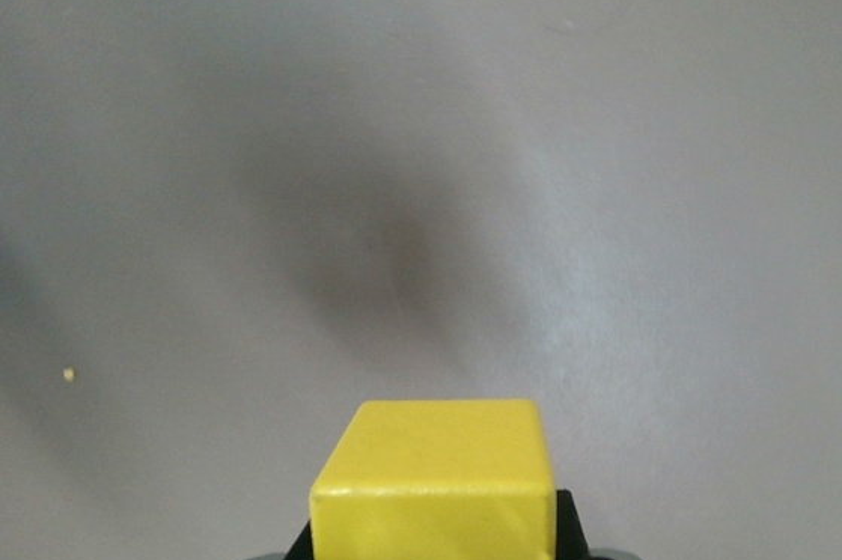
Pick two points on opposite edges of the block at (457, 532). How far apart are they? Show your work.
True span ≈ 4.8 cm
Edge pixels: (312, 532), (555, 532)
Span in the image = 555 - 312 = 243 px
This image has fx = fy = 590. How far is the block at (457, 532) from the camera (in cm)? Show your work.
Depth = focal length · true span / span in the image = 590 · 4.8 / 243 = 11.7 cm
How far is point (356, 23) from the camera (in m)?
0.26
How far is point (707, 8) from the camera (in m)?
0.26
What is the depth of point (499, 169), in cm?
27.3
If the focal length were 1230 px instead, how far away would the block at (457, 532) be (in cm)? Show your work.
Depth = focal length · true span / span in the image = 1230 · 4.8 / 243 = 24.3 cm
